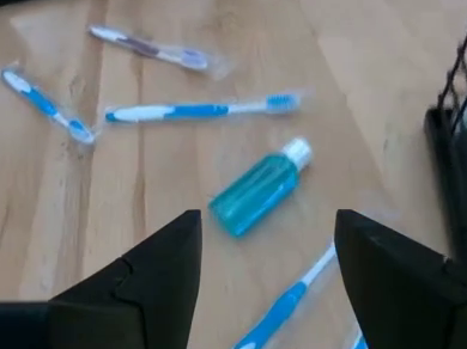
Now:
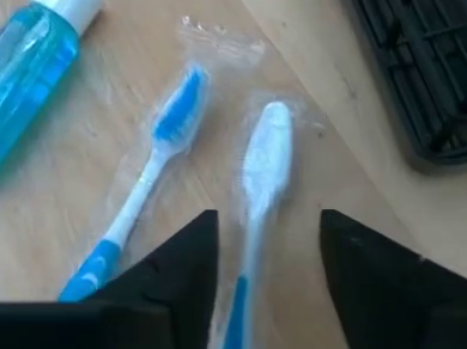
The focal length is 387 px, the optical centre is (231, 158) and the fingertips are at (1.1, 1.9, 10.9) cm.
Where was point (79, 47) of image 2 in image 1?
[296, 181]
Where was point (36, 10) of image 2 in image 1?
[283, 158]
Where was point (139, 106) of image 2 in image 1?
[321, 220]
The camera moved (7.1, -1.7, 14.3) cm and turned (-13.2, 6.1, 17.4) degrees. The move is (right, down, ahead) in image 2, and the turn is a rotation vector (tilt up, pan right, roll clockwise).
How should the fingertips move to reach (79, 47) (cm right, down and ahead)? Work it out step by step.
In image 1: (296, 181)
Lens distortion: small
Without the rotation = (296, 181) rotated by (13.2, -6.1, -17.4) degrees = (246, 78)
Disparity in x = 246 − 79 = 167 px
Pixels from centre = 246 − 231 = 15 px
Depth = (focal length × move right − pixels from centre × move ahead) ÷ disparity = (387 × 7.1 − 15 × 14.3) ÷ 167 = (2747.7 − 214.5) ÷ 167 = 2533.2 ÷ 167 = 15.2 cm
Right of the camera = (x − centre x) × depth ÷ focal length = (79 − 231) × 15.2 ÷ 387 = -6.0 cm
Down from the camera = (y − centre y) × depth ÷ focal length = (47 − 158) × 15.2 ÷ 387 = -4.4 cm
Offset = (right, down, depth) − fingertips = (-6.0, -4.4, 15.2) − (1.1, 1.9, 10.9) = (-7.1, -6.3, 4.3) cm
Between the fingers? no
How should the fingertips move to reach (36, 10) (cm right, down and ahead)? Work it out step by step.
In image 1: (283, 158)
Lens distortion: small
Without the rotation = (283, 158) rotated by (13.2, -6.1, -17.4) degrees = (227, 59)
Disparity in x = 227 − 36 = 191 px
Pixels from centre = 227 − 231 = -4 px
Depth = (focal length × move right − pixels from centre × move ahead) ÷ disparity = (387 × 7.1 − (-4) × 14.3) ÷ 191 = (2747.7 − (-57.2)) ÷ 191 = 2804.9 ÷ 191 = 14.7 cm
Right of the camera = (x − centre x) × depth ÷ focal length = (36 − 231) × 14.7 ÷ 387 = -7.4 cm
Down from the camera = (y − centre y) × depth ÷ focal length = (10 − 158) × 14.7 ÷ 387 = -5.6 cm
Offset = (right, down, depth) − fingertips = (-7.4, -5.6, 14.7) − (1.1, 1.9, 10.9) = (-8.5, -7.5, 3.8) cm
Between the fingers? no
